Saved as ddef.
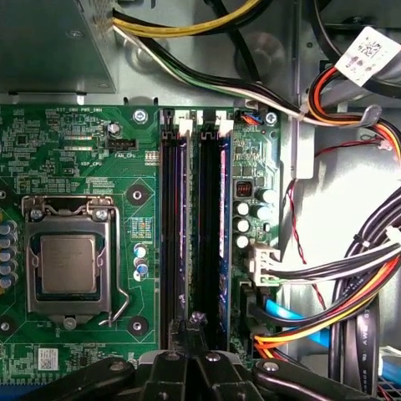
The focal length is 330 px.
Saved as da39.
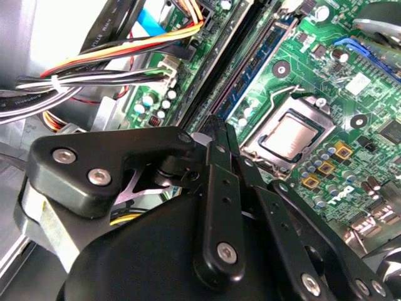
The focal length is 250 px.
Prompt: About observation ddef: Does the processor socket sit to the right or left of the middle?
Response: Left

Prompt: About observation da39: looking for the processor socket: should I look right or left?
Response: Right

